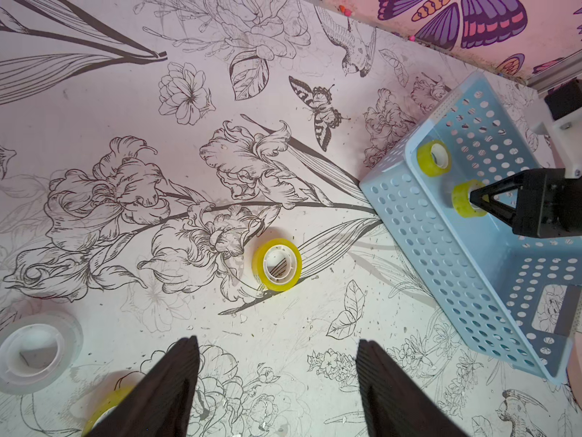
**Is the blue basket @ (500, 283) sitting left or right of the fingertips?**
right

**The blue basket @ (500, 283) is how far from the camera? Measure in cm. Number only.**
36.9

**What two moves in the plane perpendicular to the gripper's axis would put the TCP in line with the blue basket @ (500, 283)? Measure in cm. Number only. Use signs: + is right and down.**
33.5, 16.5

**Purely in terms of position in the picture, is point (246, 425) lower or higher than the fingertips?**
lower

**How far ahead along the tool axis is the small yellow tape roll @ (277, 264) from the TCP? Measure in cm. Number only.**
14.3

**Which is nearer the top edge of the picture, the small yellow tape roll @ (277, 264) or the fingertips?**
the small yellow tape roll @ (277, 264)

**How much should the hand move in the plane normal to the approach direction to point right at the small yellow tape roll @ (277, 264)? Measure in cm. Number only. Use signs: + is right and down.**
-0.2, 7.1

